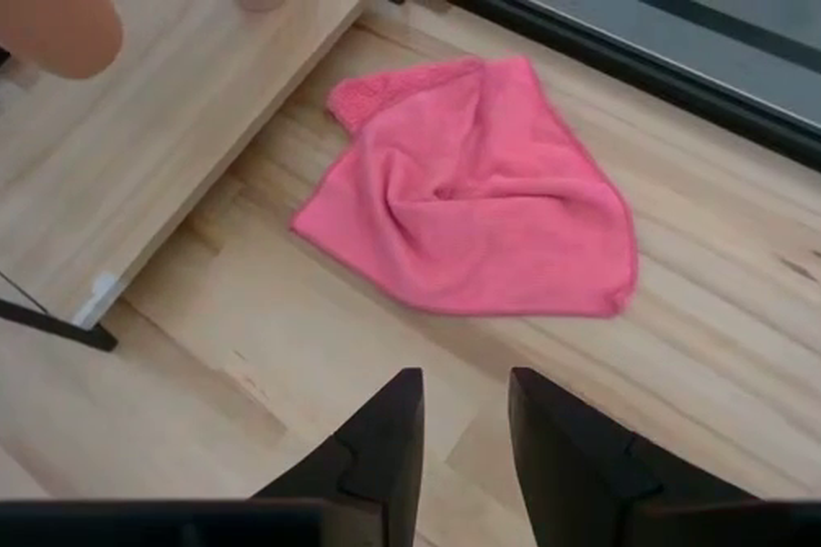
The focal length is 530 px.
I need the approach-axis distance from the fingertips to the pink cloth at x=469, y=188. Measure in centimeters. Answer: It's 32.2 centimetres.
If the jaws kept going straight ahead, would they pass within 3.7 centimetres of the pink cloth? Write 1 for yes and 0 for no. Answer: 1
